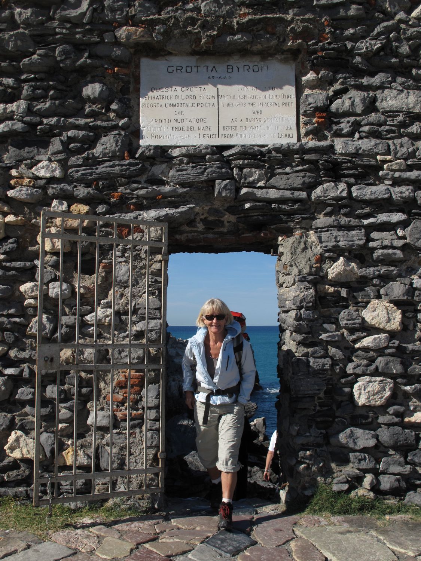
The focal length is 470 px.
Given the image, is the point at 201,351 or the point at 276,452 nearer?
the point at 201,351

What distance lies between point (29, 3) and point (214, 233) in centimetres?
264

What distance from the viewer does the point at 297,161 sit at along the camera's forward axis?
414cm

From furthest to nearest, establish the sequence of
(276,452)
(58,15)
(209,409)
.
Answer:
(276,452) → (58,15) → (209,409)

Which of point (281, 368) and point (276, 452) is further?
point (276, 452)

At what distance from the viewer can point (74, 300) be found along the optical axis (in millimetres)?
3982

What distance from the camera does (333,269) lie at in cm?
399

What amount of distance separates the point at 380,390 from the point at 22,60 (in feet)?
13.8

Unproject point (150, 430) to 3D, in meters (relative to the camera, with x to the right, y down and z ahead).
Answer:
(-0.49, 1.21, 3.79)

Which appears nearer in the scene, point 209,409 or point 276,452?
point 209,409

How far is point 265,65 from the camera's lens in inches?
171

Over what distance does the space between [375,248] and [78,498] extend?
122 inches

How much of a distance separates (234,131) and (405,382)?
2618 millimetres

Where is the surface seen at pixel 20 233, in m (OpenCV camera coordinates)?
(-1.64, -0.41, 4.05)

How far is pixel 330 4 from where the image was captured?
166 inches

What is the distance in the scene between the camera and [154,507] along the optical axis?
3.68m

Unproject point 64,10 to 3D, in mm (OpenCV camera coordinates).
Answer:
(-1290, -2395, 4160)

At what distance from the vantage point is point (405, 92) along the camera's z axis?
13.7 ft

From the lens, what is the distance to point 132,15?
420 cm

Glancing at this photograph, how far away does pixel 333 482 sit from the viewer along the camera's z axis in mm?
3752

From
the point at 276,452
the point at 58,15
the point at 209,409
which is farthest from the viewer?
the point at 276,452

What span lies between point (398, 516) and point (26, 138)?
4.35 m

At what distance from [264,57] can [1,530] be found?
14.3 ft
